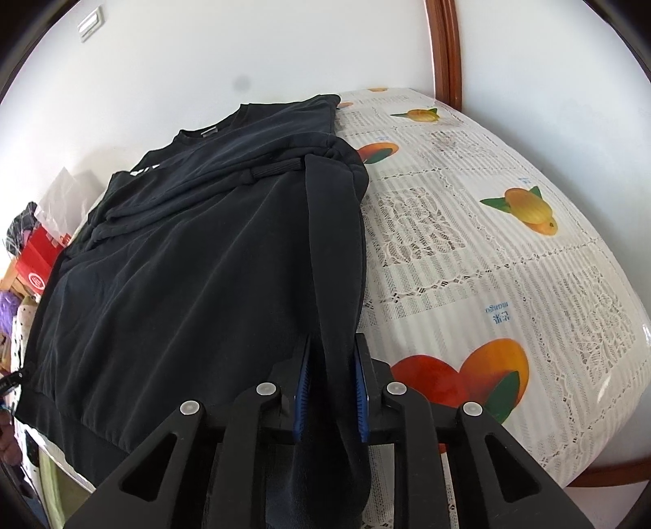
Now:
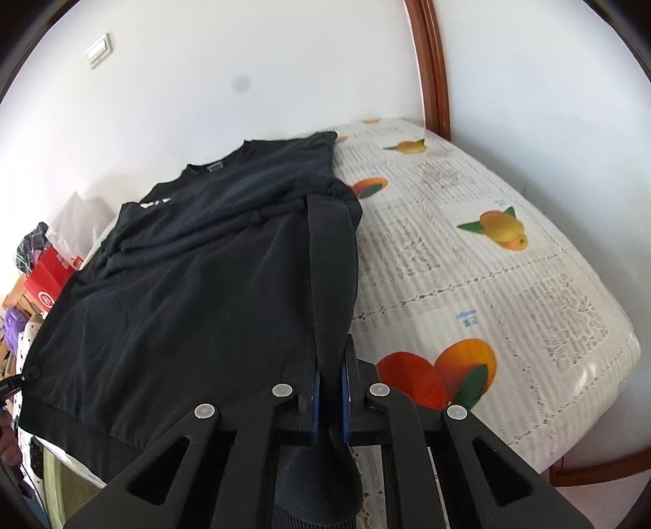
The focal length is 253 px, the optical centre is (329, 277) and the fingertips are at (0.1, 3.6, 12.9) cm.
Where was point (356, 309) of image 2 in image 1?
[364, 295]
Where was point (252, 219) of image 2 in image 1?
[241, 179]
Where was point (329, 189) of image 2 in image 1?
[330, 149]
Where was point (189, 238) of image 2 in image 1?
[174, 202]
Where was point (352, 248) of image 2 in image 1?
[357, 218]
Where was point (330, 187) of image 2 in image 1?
[331, 147]
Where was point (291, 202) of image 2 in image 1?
[286, 161]
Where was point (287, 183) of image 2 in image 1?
[283, 141]
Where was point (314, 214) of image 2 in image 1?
[311, 177]
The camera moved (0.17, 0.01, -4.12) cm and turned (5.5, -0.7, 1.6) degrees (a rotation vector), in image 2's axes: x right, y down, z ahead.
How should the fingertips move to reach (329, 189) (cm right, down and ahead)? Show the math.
Same point in image 1: (330, 149)
Lens distortion: too large to triangulate
Depth by eye ~ 26.0 cm
Right of the camera ~ 0.0 cm
Down from the camera ~ -9.5 cm
From the fingertips = (right, down, depth) - fingertips = (0.0, -9.5, 26.0) - (0.1, 3.6, 12.9) = (-0.1, -13.1, 13.1) cm
If I closed now, would that point be between the fingertips? no
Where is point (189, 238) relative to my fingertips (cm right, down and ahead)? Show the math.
Same point in image 1: (174, 202)
Lens distortion: too large to triangulate
Depth by eye ~ 26.2 cm
Right of the camera ~ -16.5 cm
Down from the camera ~ -4.6 cm
From the fingertips = (right, down, depth) - fingertips = (-16.5, -4.6, 26.2) - (0.1, 3.6, 12.9) = (-16.6, -8.2, 13.3) cm
If I closed now, would that point be between the fingertips? no
